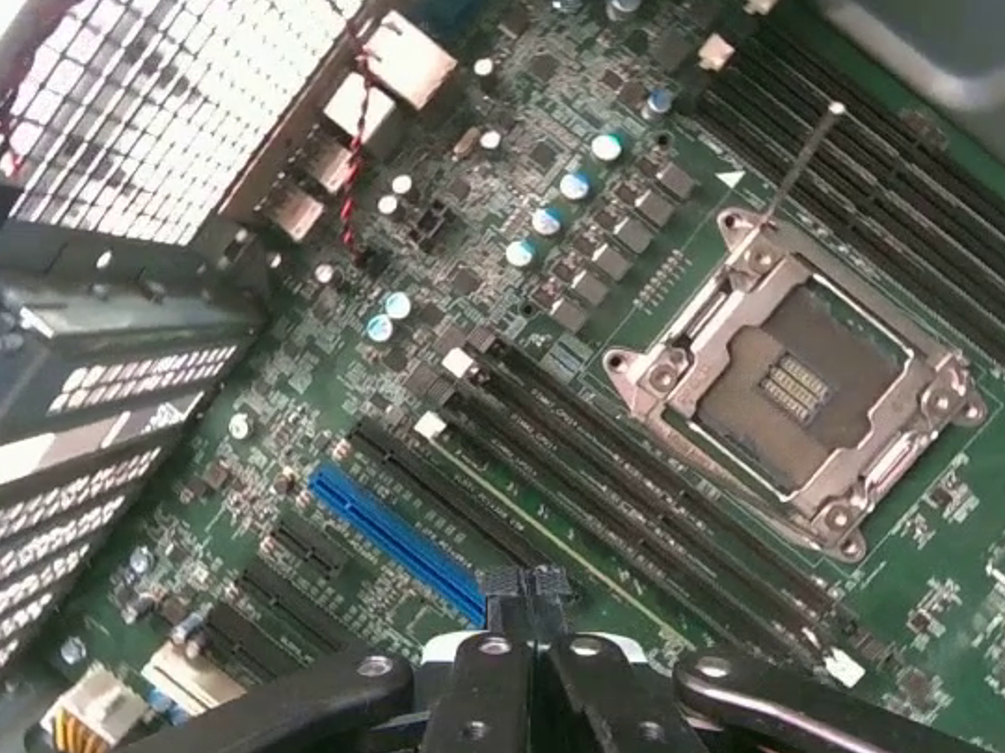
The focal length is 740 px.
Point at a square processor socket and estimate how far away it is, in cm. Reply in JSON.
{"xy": [790, 383], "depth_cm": 22.8}
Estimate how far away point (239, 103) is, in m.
0.174
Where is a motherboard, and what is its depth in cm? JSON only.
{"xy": [674, 370], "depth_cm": 22.4}
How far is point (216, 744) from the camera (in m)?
0.078
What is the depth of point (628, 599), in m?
0.236
